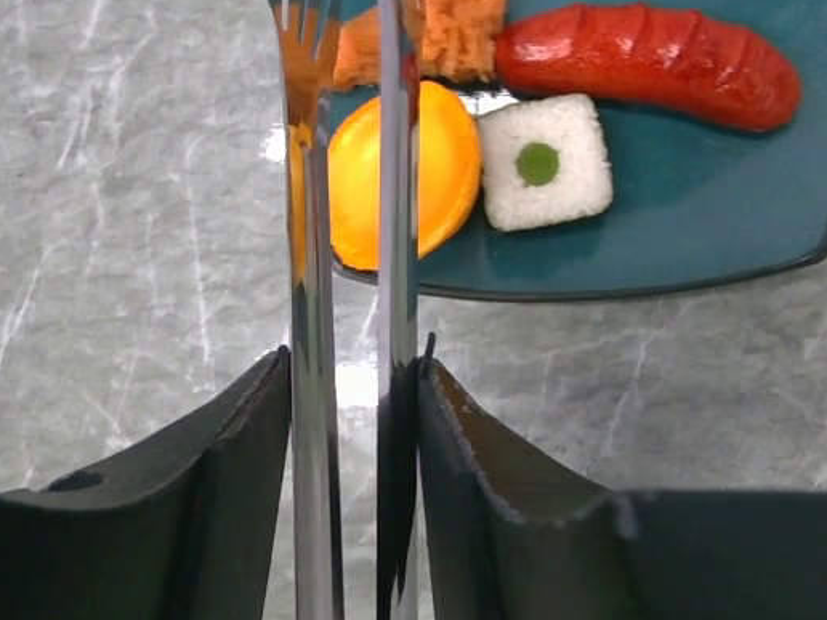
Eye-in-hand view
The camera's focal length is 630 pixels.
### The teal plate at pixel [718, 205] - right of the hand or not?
yes

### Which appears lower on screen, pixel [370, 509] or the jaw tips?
pixel [370, 509]

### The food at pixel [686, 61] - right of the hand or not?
yes

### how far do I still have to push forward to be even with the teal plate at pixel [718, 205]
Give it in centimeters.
7.5 cm

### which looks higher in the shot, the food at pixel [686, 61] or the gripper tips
the food at pixel [686, 61]

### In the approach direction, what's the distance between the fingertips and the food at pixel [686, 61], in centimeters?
9.4 cm

